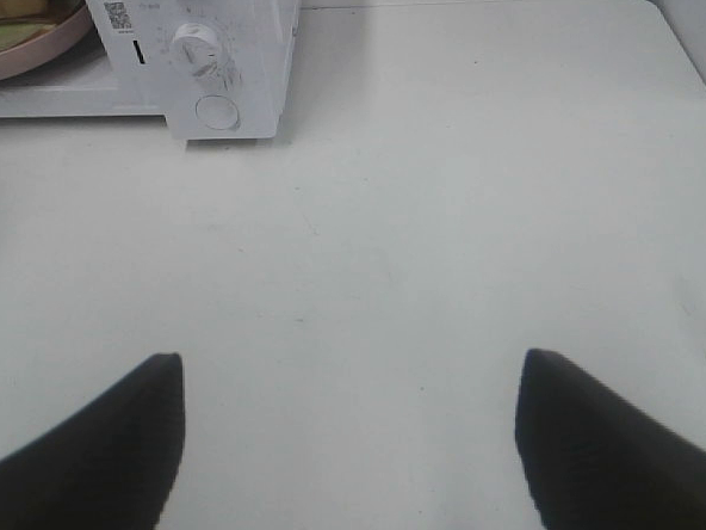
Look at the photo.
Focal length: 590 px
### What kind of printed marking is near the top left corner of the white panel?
A QR-style square code

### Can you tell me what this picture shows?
A mostly bare, pale tabletop seen from above, with part of a white appliance with a round knob and the edge of a pinkish-brown round dish at the top left, and two dark gripper fingers at the bottom.

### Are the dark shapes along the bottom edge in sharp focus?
No, they look blurry compared with the tabletop.

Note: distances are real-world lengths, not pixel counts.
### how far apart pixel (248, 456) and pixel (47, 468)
Approximately 30 cm.

